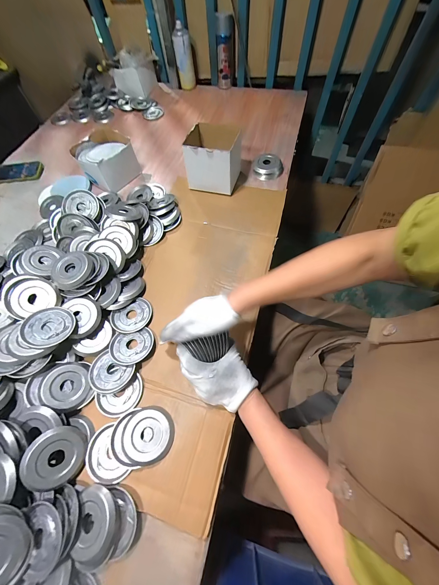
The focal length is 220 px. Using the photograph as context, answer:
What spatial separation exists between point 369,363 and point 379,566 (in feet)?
0.55

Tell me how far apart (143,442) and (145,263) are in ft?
1.25

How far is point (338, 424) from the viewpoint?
291mm

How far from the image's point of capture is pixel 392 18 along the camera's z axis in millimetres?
706

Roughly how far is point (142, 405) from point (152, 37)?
155.2 cm

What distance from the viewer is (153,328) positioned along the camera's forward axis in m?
0.48

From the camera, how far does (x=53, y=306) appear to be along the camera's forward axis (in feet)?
1.52

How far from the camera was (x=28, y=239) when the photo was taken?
0.64 m

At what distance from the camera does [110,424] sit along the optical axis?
1.323 feet

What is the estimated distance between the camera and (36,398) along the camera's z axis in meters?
0.40

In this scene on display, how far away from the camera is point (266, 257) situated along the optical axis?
55.6cm

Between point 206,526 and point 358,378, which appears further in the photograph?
point 206,526

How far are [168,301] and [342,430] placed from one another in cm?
38.6

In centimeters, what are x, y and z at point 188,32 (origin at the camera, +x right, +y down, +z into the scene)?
(-14.1, -119.8, 103.5)

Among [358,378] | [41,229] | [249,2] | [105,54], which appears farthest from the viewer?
[105,54]

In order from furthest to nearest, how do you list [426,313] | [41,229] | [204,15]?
[204,15]
[41,229]
[426,313]

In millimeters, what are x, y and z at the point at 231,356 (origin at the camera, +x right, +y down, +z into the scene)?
(22, 113, 397)

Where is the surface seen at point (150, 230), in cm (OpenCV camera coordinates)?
(-18.5, -16.6, 60.3)

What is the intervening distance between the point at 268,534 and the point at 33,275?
102.8 centimetres

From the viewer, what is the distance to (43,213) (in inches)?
28.23

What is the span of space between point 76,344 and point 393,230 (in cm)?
56.8

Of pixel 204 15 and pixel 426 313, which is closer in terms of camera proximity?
pixel 426 313
